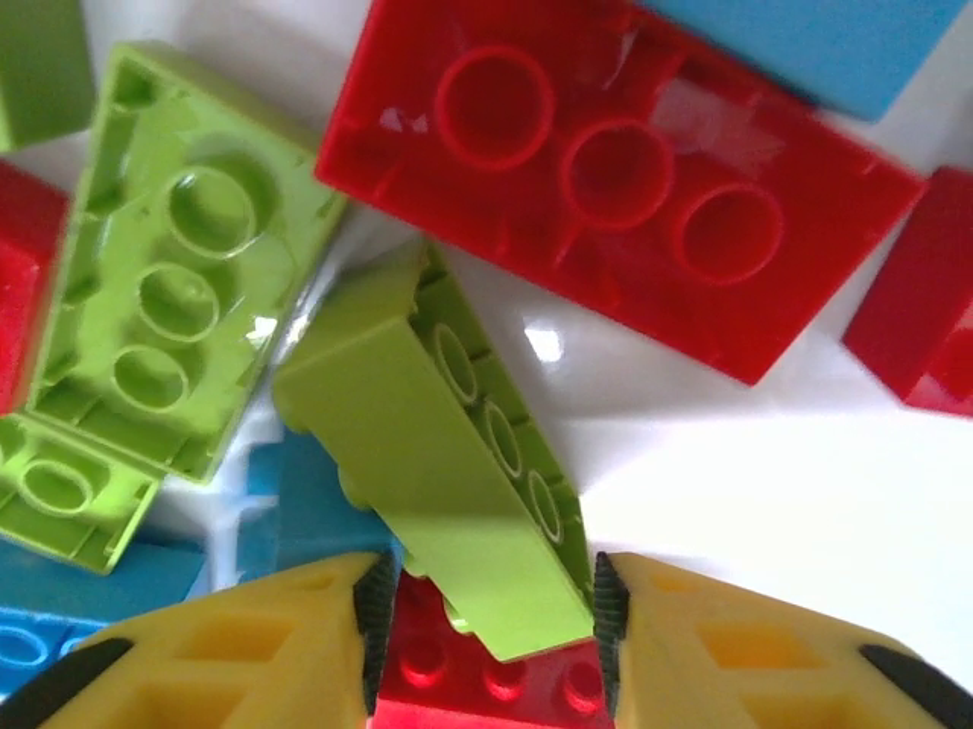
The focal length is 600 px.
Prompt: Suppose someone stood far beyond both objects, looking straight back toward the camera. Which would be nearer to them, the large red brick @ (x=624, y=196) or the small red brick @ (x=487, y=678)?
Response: the small red brick

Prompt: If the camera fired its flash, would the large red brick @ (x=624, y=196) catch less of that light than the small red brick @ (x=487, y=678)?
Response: no

